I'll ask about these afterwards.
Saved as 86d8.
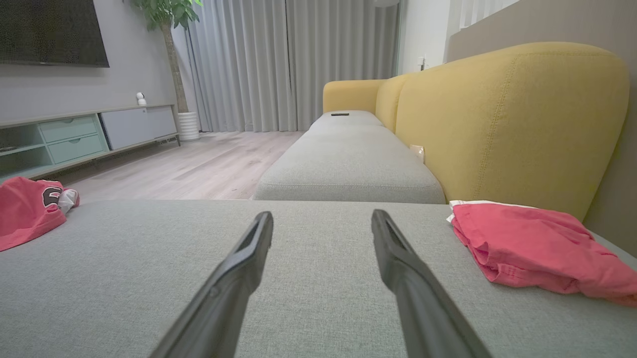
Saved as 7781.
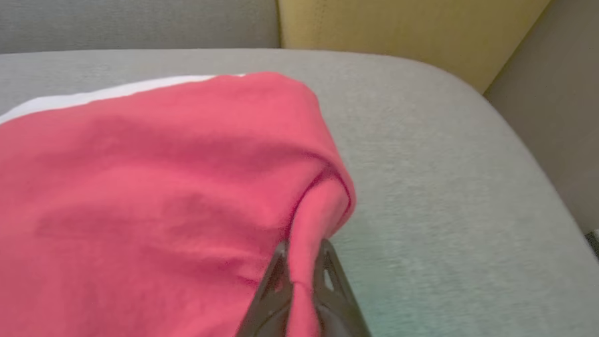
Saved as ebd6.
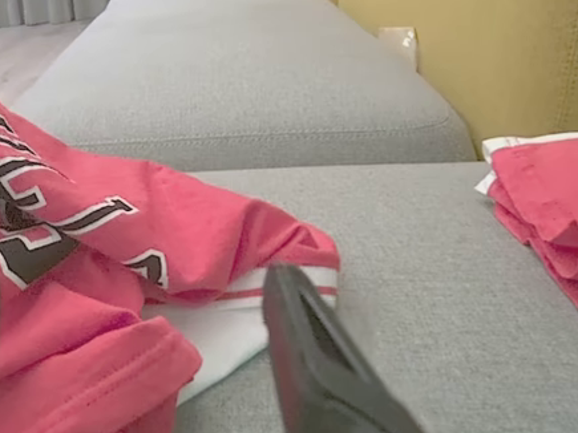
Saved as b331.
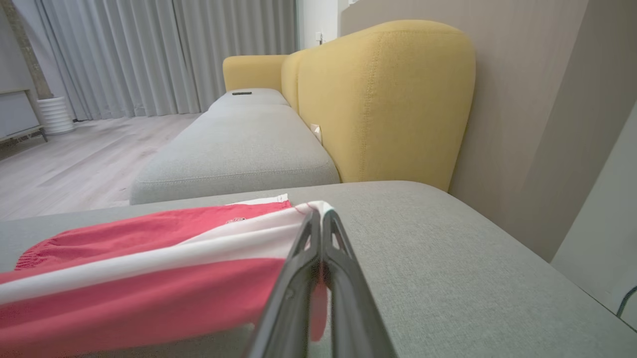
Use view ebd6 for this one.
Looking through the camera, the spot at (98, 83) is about 0.81 m away.
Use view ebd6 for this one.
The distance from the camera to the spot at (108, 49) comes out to 0.99 m.
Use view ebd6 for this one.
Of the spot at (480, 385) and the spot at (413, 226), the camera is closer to the spot at (480, 385).
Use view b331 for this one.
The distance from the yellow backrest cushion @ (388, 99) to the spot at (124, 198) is 1.34 m.
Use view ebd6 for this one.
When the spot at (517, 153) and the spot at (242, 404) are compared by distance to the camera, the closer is the spot at (242, 404).
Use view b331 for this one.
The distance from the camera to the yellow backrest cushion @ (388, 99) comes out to 0.56 m.
